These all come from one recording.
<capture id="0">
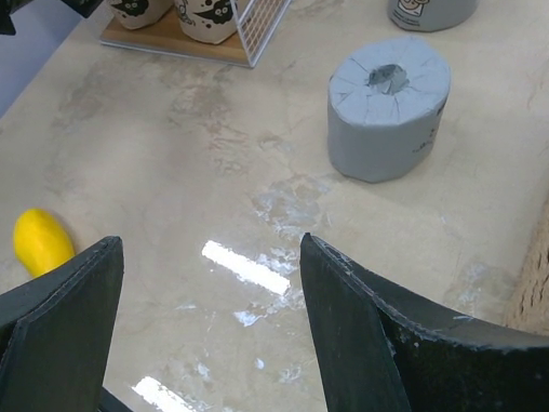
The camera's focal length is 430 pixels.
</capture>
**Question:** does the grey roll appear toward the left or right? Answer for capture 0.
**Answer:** right

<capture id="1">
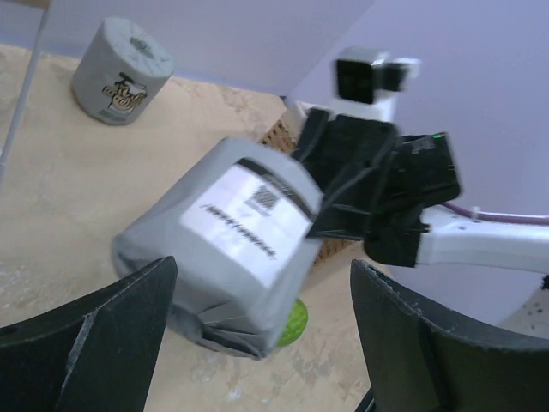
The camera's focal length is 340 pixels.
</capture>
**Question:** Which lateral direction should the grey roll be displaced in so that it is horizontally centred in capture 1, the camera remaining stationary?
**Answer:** right

